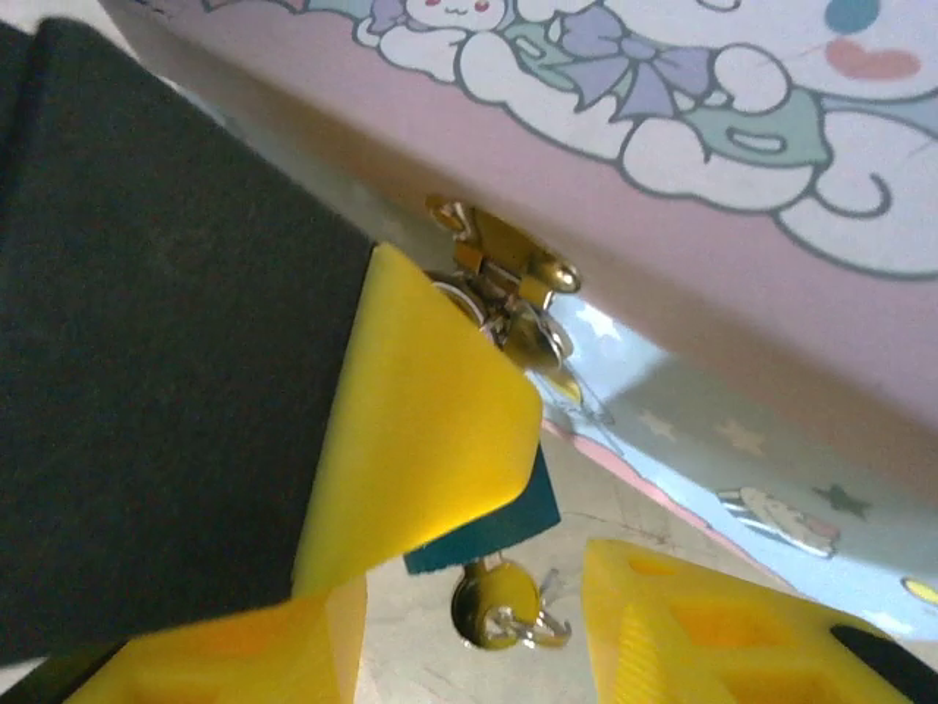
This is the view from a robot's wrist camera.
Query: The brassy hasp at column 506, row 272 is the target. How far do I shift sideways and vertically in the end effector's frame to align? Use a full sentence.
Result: To line the gripper up with the brassy hasp at column 506, row 272 in its own frame, it should move 0.005 m to the right and 0.046 m up.
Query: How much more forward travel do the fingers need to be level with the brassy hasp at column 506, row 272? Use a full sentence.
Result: Along the tool axis, the brassy hasp at column 506, row 272 sits beyond the tool tip by 0.013 m.
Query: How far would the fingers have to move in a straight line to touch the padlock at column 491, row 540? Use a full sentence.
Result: The gap between the jaw tips and the padlock at column 491, row 540 is about 0.011 m.
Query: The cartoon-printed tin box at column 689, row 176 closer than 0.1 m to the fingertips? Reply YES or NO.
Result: YES
